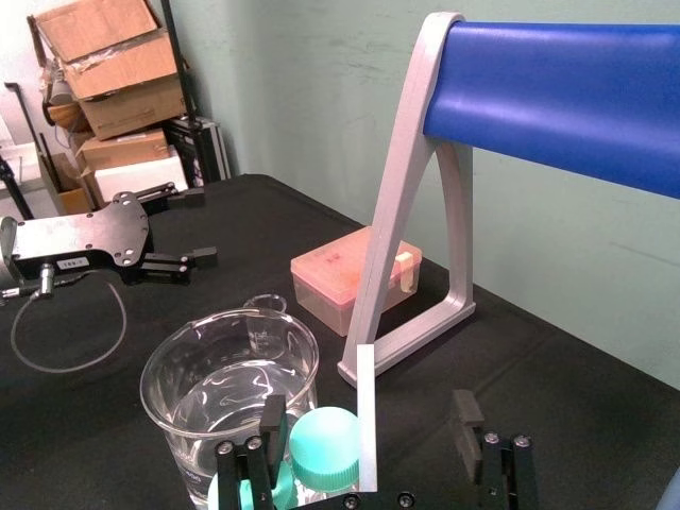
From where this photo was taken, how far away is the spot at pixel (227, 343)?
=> 0.275 m
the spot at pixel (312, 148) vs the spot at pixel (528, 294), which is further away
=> The spot at pixel (312, 148)
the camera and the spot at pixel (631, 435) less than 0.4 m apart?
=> Yes
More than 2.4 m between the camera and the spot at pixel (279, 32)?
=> No
